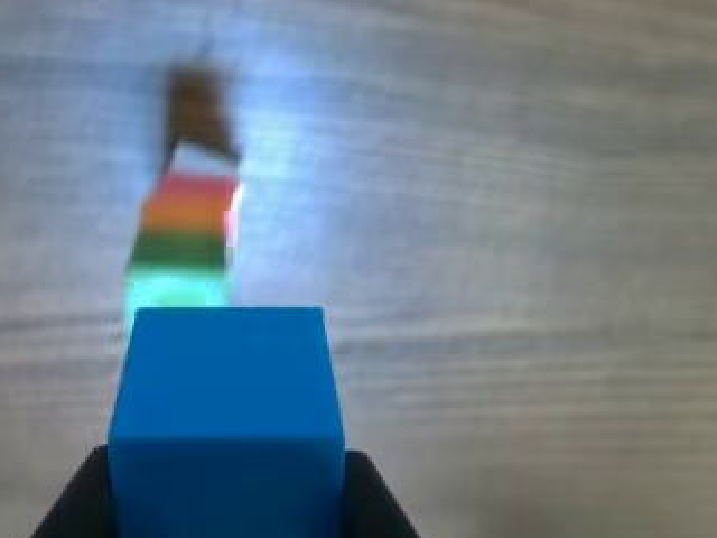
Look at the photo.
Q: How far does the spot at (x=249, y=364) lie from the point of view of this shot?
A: Roughly 8.8 cm from the viewpoint.
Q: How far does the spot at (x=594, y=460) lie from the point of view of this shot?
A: Roughly 36.4 cm from the viewpoint.
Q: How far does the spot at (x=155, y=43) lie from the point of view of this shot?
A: Roughly 24.8 cm from the viewpoint.
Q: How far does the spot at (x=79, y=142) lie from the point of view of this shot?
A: Roughly 25.8 cm from the viewpoint.
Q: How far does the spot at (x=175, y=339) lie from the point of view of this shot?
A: Roughly 9.0 cm from the viewpoint.
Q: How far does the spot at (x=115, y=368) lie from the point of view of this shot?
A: Roughly 30.2 cm from the viewpoint.
